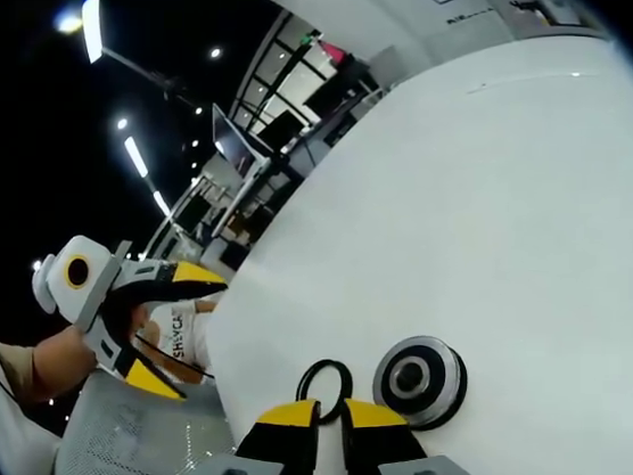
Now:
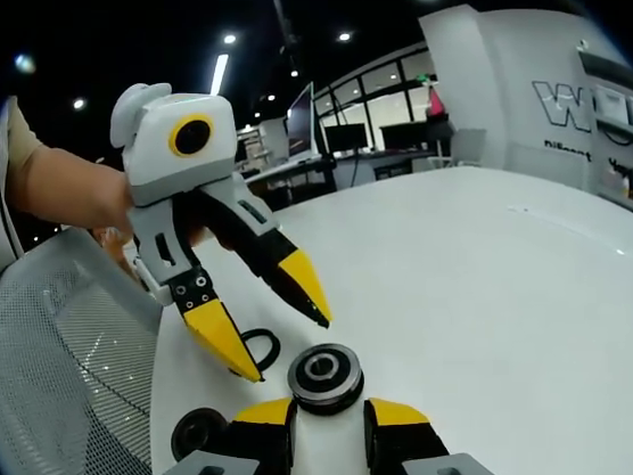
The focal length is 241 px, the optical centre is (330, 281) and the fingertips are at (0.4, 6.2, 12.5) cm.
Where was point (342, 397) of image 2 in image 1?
[450, 404]
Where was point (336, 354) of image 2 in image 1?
[419, 353]
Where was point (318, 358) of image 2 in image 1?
[399, 368]
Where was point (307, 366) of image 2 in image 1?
[392, 384]
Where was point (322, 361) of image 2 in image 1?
[406, 370]
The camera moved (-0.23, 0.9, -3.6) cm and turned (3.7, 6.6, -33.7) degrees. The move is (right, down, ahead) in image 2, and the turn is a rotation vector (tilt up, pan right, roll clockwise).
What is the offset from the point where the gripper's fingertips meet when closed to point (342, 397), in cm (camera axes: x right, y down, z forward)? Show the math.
Match in image 1: (450, 404)
Lens distortion: too large to triangulate
Estimated depth ≈ 11.8 cm
Right of the camera ≈ 0.6 cm
Down from the camera ≈ 6.2 cm
Offset = (right, down, depth) − fingertips = (0.6, 6.2, 11.8) − (0.4, 6.2, 12.5) = (0.2, 0.0, -0.7) cm
Is that point where the fingertips would close? yes
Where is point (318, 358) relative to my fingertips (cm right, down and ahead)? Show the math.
Match in image 1: (399, 368)
Lens distortion: too large to triangulate
Estimated depth ≈ 13.6 cm
Right of the camera ≈ -0.7 cm
Down from the camera ≈ 4.5 cm
Offset = (right, down, depth) − fingertips = (-0.7, 4.5, 13.6) − (0.4, 6.2, 12.5) = (-1.1, -1.7, 1.1) cm
Is that point where the fingertips would close? maybe
